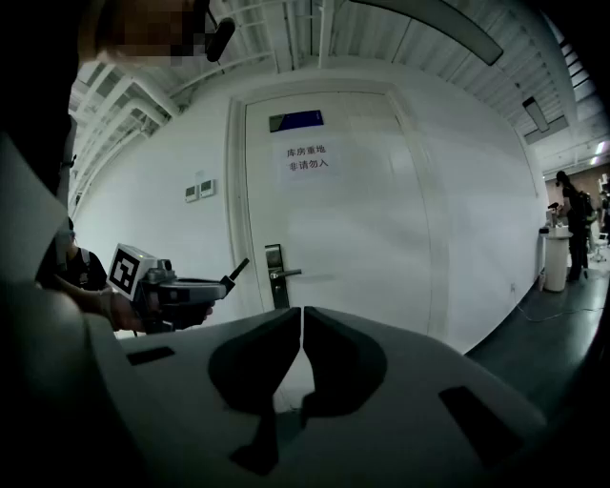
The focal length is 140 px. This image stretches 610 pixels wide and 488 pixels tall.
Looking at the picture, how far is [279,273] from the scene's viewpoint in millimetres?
642

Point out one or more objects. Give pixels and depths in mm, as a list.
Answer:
- door (343, 239): 643 mm
- paper sign (307, 159): 658 mm
- blue plate (296, 121): 664 mm

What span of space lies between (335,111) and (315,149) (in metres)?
0.312

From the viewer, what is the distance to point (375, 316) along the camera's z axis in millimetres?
627

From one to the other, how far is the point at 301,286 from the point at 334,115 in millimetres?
933

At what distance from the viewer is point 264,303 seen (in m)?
0.645

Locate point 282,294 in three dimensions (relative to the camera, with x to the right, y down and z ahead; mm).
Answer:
(-105, 260, 637)

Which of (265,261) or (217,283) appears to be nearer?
(217,283)

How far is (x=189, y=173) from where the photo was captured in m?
0.670

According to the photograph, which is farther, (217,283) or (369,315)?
(369,315)

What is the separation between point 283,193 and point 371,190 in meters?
0.424

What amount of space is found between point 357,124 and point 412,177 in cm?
42.1

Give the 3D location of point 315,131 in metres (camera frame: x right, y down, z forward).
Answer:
(0.057, -0.574, 0.661)

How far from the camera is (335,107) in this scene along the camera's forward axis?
26.02 inches

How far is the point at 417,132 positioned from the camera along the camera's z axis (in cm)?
64.1

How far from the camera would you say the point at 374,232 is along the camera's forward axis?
63.9 centimetres

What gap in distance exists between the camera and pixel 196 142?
2.217ft
